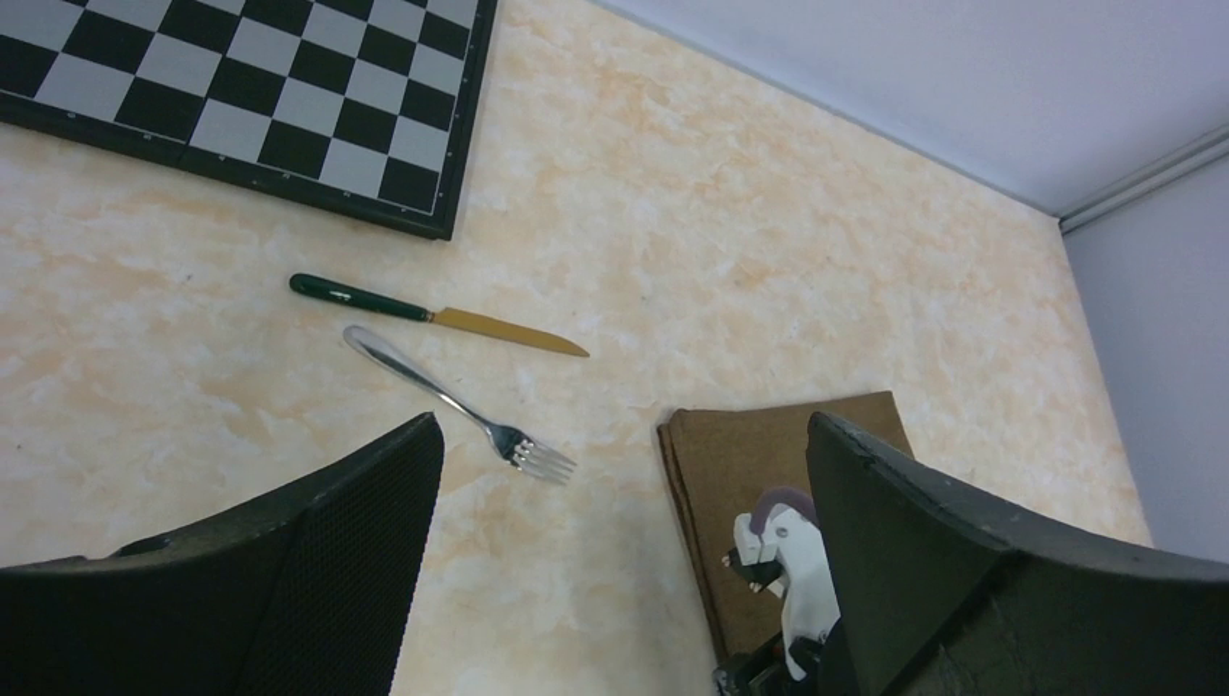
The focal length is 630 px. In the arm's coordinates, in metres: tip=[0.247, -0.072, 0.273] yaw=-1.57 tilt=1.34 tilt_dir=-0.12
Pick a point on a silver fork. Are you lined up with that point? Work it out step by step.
Silver fork: at (452, 406)
Going straight down, the gripper lands at: (428, 553)
Gap right in the image ≈ 0.004 m
Gap up in the image ≈ 0.090 m
Image right, in the arm's axes = (cos(yaw), sin(yaw)) = (cos(-1.57), sin(-1.57)) = (0.001, -1.000)
Image up, in the arm's axes = (-sin(yaw), cos(yaw)) = (1.000, 0.001)
Move = gap right × image right + gap up × image up = 0.004 × (0.001, -1.000) + 0.090 × (1.000, 0.001) = (0.090, -0.004) m
New position = tip + move = (0.247, -0.072) + (0.090, -0.004) = (0.337, -0.076) m
Distance to move = √(0.090² + (-0.004)²) = 0.090 m
Lined up (within 0.02 m)? 0.090 ≥ 0.02, so no
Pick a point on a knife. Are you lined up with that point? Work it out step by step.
Knife: at (442, 318)
Going straight down, the gripper lands at: (428, 553)
Gap right in the image ≈ -0.011 m, after correcting for the viewing angle (in raw pixels, the point is right of the landing spot)
Gap up in the image ≈ 0.148 m
Image right, in the arm's axes = (cos(yaw), sin(yaw)) = (cos(-1.57), sin(-1.57)) = (0.001, -1.000)
Image up, in the arm's axes = (-sin(yaw), cos(yaw)) = (1.000, 0.001)
Move = gap right × image right + gap up × image up = -0.011 × (0.001, -1.000) + 0.148 × (1.000, 0.001) = (0.148, 0.011) m
New position = tip + move = (0.247, -0.072) + (0.148, 0.011) = (0.395, -0.061) m
Distance to move = √(0.148² + 0.011²) = 0.148 m
Lined up (within 0.02 m)? 0.148 ≥ 0.02, so no
